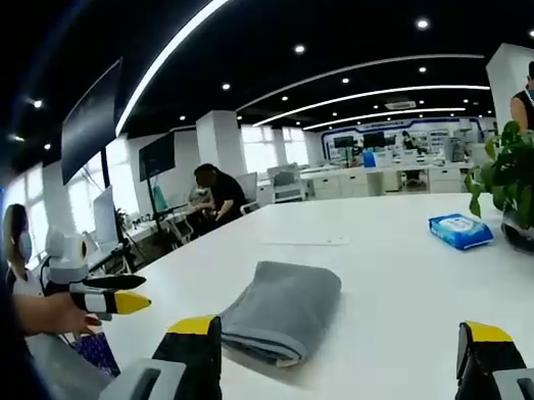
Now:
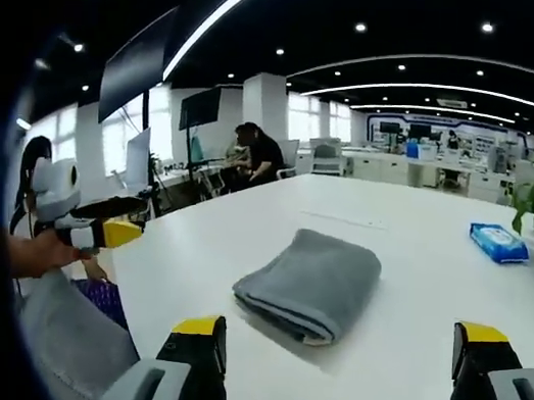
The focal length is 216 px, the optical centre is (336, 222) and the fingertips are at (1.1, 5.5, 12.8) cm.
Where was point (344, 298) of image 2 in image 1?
[308, 318]
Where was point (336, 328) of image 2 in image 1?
[302, 348]
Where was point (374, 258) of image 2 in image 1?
[332, 275]
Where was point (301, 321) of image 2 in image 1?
[271, 347]
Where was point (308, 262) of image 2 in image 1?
[271, 292]
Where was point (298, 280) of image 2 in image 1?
[264, 310]
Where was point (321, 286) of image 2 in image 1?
[285, 311]
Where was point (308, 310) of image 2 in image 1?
[276, 336]
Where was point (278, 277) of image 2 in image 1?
[246, 311]
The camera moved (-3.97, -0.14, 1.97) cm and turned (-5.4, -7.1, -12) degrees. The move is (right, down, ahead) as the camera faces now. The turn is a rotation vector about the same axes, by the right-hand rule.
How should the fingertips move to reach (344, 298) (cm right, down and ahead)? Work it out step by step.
In image 1: (308, 318)
Lens distortion: too large to triangulate
Estimated depth ≈ 25.7 cm
Right of the camera ≈ 1.0 cm
Down from the camera ≈ 9.5 cm
Offset = (right, down, depth) - fingertips = (1.0, 9.5, 25.7) - (1.1, 5.5, 12.8) = (-0.1, 4.0, 12.9) cm
Between the fingers? no
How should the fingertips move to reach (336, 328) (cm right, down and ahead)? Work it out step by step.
In image 1: (302, 348)
Lens distortion: too large to triangulate
Estimated depth ≈ 21.9 cm
Right of the camera ≈ 0.0 cm
Down from the camera ≈ 11.7 cm
Offset = (right, down, depth) - fingertips = (0.0, 11.7, 21.9) - (1.1, 5.5, 12.8) = (-1.1, 6.2, 9.1) cm
Between the fingers? no
